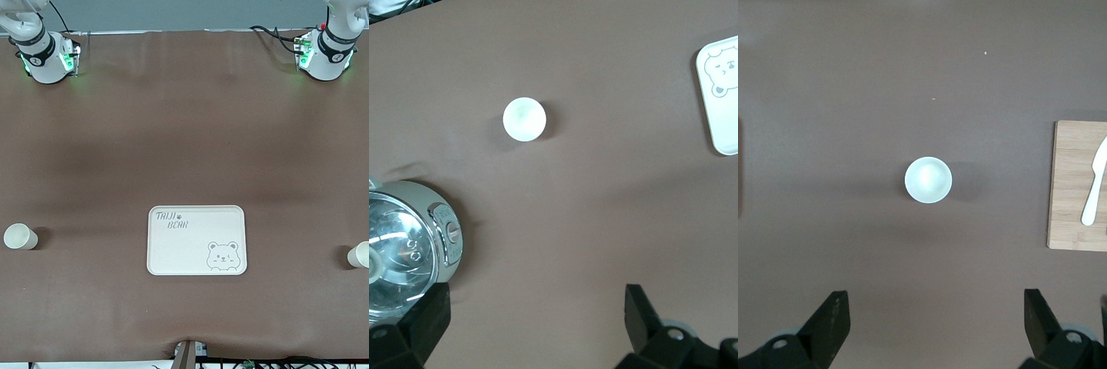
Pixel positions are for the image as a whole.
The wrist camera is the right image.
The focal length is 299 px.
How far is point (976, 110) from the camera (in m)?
0.554
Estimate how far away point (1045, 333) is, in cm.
11.3
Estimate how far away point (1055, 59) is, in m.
0.543
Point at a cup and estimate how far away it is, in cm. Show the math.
Pixel: (929, 179)
Edge pixels: (904, 180), (951, 180)
Apparent size = 951 - 904 = 47 px
True size ~ 7.9 cm
Depth = focal length * true size / apparent size = 299 * 7.9 / 47 = 50.3 cm
